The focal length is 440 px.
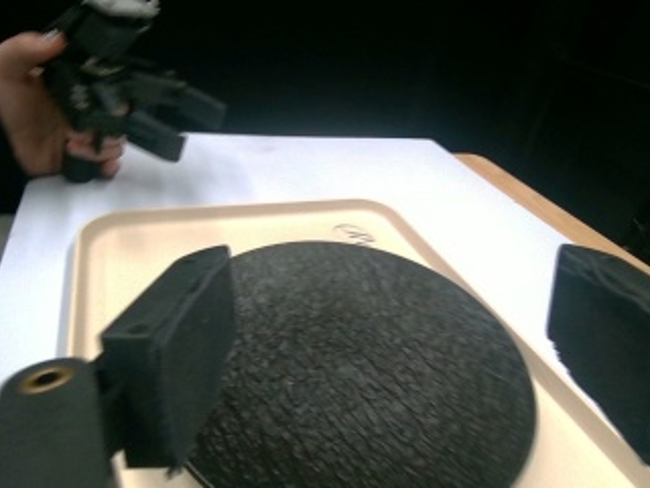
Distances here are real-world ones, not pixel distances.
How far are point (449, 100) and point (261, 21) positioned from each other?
67.0 centimetres

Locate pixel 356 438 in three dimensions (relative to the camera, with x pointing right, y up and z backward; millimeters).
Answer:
(16, -94, -213)

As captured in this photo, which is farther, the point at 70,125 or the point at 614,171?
the point at 614,171

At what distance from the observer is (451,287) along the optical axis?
31.3 cm

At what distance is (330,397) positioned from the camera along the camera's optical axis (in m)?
0.23

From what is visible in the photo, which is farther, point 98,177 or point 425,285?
point 98,177

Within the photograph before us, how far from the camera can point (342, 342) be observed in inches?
10.52

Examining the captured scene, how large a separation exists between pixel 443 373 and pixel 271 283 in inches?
4.89

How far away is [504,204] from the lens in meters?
0.51

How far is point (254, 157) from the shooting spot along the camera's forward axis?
20.38 inches

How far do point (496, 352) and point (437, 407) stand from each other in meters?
0.06

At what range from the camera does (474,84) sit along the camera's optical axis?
1.41 metres

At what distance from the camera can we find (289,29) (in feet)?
3.51

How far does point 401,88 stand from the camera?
1.31 m

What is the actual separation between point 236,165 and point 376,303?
0.879 feet

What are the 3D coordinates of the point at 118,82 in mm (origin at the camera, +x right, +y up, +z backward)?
(-169, 133, -373)

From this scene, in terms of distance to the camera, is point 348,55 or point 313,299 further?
point 348,55

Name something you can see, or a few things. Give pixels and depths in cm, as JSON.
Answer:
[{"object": "dome", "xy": [370, 356], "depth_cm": 25.9}, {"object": "tray", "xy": [128, 245], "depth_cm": 34.3}]
